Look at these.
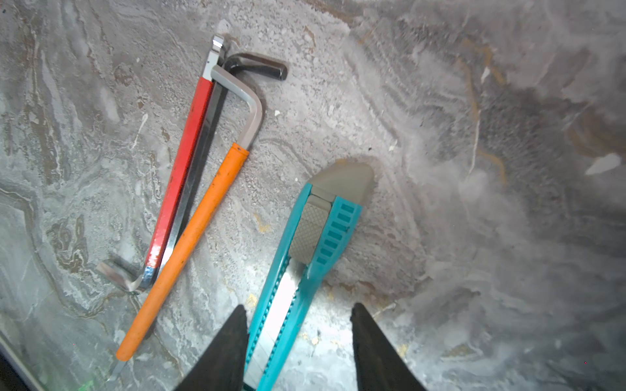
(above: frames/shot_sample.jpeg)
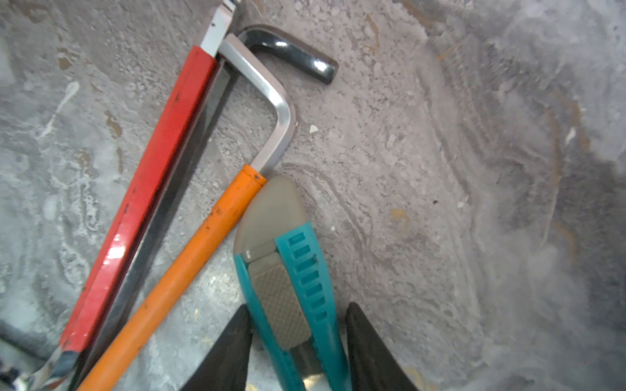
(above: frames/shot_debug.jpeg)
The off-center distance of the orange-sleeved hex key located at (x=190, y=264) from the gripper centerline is 41 millimetres left.
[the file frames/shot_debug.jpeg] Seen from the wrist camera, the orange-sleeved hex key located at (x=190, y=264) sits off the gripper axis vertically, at 25 millimetres up.
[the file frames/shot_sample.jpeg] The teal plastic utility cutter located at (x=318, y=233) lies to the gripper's right.
